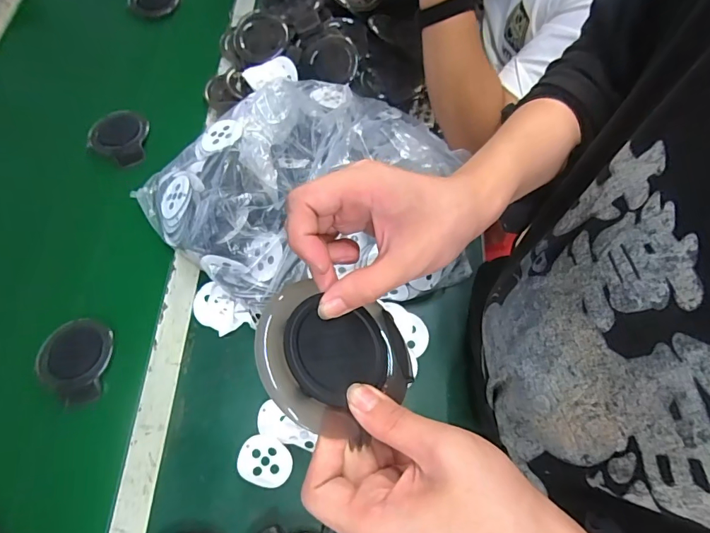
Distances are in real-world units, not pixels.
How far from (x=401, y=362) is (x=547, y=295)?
0.376 ft

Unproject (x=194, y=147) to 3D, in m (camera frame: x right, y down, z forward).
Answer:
(-0.225, -0.167, 0.606)

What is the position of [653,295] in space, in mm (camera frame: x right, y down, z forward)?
(152, 15, 220)

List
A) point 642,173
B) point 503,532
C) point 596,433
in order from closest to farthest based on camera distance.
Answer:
point 503,532 < point 642,173 < point 596,433

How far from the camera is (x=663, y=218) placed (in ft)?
0.700

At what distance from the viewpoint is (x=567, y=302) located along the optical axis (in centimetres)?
27.1

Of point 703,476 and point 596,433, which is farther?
point 596,433

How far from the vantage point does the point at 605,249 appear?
0.814 feet

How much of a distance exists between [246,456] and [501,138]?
0.433 metres

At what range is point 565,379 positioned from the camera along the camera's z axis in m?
0.272

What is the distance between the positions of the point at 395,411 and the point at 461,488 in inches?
1.75

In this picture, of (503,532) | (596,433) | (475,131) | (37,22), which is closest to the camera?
(503,532)

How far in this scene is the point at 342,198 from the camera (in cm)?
22.0

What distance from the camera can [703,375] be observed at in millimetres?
199

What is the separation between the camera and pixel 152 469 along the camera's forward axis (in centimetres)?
49.7

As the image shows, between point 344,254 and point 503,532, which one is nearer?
point 503,532

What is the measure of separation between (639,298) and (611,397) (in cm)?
6.0

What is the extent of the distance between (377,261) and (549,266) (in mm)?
137

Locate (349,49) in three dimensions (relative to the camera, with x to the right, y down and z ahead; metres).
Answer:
(-0.010, -0.361, 0.718)

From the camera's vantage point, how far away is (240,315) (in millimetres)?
560

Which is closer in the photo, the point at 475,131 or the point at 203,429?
the point at 203,429

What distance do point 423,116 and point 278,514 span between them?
605 millimetres

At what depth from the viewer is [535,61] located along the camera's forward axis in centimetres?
56.1
